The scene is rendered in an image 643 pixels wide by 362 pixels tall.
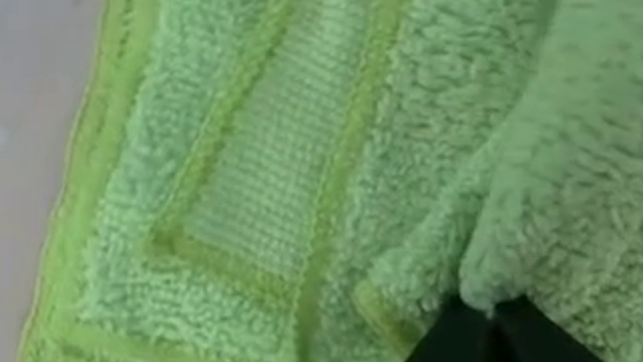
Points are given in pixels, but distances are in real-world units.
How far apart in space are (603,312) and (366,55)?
5.9 cm

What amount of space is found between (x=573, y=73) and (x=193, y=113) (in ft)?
0.21

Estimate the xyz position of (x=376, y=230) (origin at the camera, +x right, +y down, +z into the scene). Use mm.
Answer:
(10, 9, 113)

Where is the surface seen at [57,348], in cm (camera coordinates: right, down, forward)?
(-4.7, 3.1, 12.4)

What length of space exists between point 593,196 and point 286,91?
55 millimetres

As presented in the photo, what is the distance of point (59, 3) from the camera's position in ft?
0.40

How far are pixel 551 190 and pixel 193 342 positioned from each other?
0.07 meters

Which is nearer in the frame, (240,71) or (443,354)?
(443,354)

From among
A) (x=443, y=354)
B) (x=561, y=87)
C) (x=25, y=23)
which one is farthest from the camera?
(x=25, y=23)

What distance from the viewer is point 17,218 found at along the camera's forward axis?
124 mm

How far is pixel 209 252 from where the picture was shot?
0.393 feet

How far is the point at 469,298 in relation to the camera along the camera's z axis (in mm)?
103

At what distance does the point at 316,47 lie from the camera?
0.380 ft

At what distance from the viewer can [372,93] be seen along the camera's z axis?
112mm

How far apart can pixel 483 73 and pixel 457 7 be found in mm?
12

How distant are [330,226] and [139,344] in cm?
4.1

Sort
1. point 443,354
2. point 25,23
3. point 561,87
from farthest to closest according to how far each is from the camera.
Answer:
point 25,23 > point 561,87 > point 443,354

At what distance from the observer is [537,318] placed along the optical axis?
93mm

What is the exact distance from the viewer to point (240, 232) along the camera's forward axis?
0.12 metres

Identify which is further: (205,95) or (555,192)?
(205,95)

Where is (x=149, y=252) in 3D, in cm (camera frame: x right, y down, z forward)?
(-3.0, 1.3, 12.1)

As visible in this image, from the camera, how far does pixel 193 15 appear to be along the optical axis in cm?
11.9
